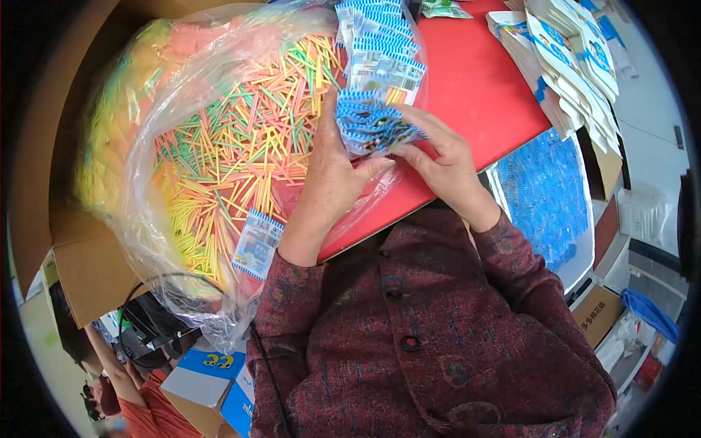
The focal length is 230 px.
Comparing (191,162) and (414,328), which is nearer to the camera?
(414,328)

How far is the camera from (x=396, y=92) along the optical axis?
0.821 ft

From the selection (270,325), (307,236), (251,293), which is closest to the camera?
(307,236)

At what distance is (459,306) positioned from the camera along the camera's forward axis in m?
0.218

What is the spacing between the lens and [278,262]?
0.257 meters

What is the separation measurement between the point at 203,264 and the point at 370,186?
1.003 ft

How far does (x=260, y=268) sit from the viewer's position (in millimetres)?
330

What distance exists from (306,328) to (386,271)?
0.457 ft

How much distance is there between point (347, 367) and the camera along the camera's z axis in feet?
0.615

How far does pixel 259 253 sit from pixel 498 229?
338 mm

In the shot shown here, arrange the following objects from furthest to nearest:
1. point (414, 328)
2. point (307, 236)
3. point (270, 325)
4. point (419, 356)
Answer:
1. point (270, 325)
2. point (307, 236)
3. point (414, 328)
4. point (419, 356)

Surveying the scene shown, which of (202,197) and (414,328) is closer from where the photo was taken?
(414,328)

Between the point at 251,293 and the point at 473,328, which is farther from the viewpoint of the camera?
the point at 251,293

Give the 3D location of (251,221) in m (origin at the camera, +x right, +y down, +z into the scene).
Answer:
(-0.152, -0.005, 0.311)

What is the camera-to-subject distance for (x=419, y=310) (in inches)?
8.99

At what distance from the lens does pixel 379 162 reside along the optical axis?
0.254 metres

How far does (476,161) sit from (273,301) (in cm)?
34.2

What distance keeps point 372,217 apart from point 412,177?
79 mm

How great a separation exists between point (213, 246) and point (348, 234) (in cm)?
22.8

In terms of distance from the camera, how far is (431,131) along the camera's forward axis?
0.656ft

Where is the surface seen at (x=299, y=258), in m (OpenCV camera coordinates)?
(-0.063, 0.039, 0.253)

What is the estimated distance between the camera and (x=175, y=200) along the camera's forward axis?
0.964 feet

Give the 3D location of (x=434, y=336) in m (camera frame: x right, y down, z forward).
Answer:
(0.081, 0.113, 0.196)
